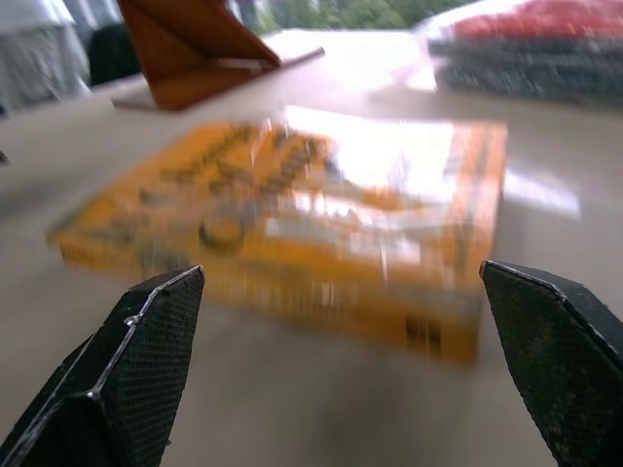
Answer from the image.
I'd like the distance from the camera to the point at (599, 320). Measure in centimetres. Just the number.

6.4

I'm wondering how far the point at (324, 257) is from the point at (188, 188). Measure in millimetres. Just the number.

101

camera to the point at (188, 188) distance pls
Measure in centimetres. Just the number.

21.1

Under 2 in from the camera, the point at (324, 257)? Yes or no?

No.

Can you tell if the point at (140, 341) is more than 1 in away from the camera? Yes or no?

Yes.

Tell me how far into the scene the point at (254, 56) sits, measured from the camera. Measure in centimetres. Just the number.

53.2

